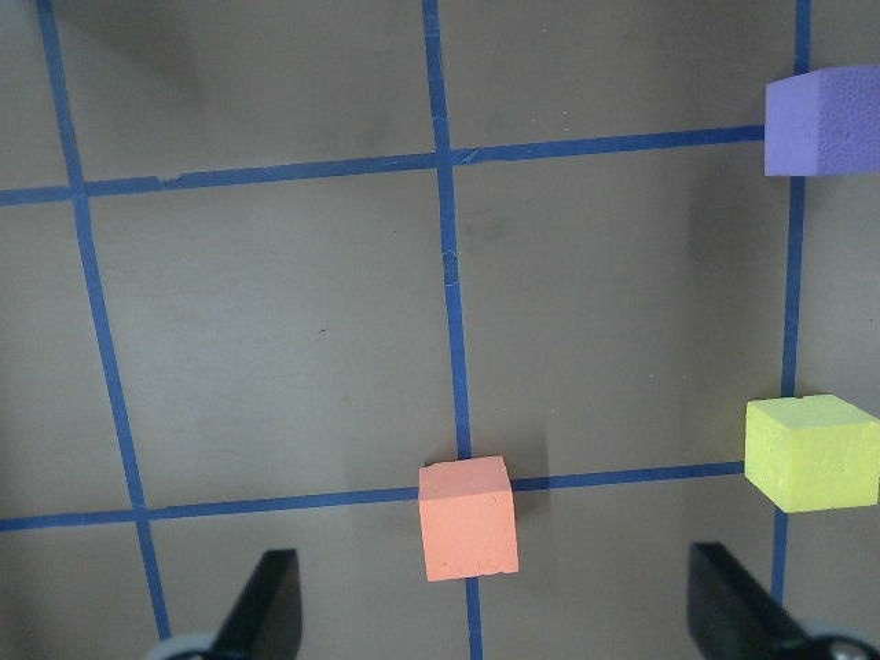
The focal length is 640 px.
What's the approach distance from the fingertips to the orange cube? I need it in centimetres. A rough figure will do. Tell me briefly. 25 cm along the approach axis.
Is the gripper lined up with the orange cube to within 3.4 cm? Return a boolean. False
